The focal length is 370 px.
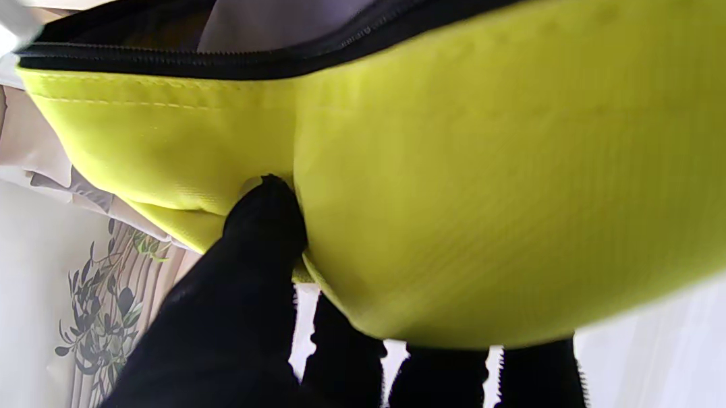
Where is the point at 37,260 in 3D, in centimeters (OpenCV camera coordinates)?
(-70.0, 12.2, 75.4)

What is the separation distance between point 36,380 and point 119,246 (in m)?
0.341

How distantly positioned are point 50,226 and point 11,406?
390 mm

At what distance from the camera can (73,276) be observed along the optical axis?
72.8 cm

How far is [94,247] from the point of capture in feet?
2.379

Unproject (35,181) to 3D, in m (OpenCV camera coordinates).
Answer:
(-0.734, -0.051, 0.789)

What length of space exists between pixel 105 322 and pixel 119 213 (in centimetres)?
21.7

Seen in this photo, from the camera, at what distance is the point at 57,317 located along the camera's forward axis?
725 mm

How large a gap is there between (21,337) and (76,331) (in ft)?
0.507

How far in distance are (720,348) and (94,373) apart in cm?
98.8

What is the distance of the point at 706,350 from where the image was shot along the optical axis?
0.431 metres

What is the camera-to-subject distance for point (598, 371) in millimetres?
455

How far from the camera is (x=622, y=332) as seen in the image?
1.491 ft

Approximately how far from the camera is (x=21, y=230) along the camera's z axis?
0.773 meters

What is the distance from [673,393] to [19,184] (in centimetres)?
121.5

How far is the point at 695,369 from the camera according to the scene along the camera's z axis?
43.2 cm

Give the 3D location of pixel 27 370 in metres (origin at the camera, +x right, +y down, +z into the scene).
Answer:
(-0.705, 0.350, 0.728)

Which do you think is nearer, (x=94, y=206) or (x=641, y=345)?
(x=641, y=345)

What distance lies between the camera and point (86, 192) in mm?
753

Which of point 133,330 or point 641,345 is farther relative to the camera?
point 133,330

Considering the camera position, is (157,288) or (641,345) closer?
(641,345)
